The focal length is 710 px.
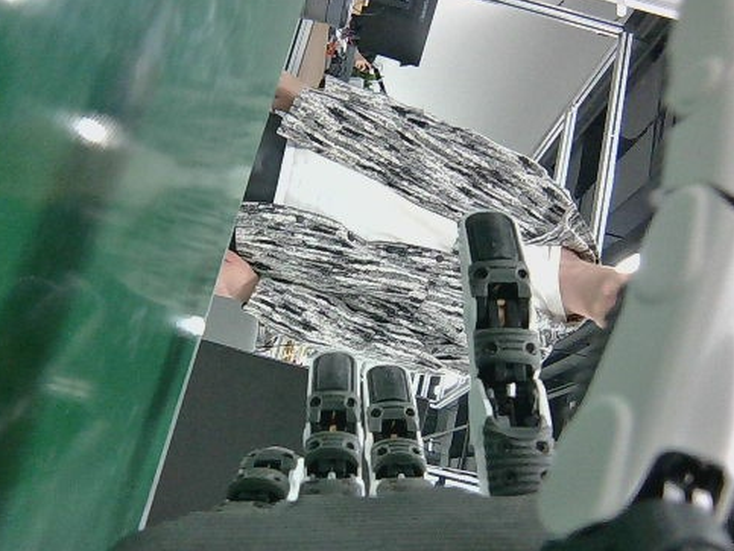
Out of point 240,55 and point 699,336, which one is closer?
point 699,336

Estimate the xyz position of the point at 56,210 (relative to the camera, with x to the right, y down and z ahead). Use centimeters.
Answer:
(-4.1, -0.9, 9.3)

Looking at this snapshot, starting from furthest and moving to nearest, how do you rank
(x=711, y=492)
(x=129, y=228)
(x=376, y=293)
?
(x=376, y=293) → (x=129, y=228) → (x=711, y=492)

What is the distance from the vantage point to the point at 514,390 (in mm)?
195

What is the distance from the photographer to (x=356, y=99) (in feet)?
4.443

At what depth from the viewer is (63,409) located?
127mm

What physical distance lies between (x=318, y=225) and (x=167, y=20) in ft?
4.038

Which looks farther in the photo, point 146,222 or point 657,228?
point 146,222

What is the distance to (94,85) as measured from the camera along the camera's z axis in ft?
0.309

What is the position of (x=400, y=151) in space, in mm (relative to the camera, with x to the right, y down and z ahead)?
(63, -236, 1356)

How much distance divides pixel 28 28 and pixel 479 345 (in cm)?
15.1

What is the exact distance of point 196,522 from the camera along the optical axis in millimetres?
97

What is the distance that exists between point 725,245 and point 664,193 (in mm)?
13

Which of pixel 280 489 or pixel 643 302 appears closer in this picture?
pixel 643 302

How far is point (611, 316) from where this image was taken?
115 mm

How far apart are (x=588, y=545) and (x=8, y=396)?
7.3 centimetres

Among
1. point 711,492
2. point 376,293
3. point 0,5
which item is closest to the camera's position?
point 0,5

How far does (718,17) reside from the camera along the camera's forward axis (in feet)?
0.367

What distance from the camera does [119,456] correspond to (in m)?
0.179

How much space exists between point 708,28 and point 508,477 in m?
0.118

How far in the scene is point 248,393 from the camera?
0.531 metres

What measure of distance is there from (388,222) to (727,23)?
1.267 metres

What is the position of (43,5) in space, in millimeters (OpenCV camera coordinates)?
(-35, -29, 76)
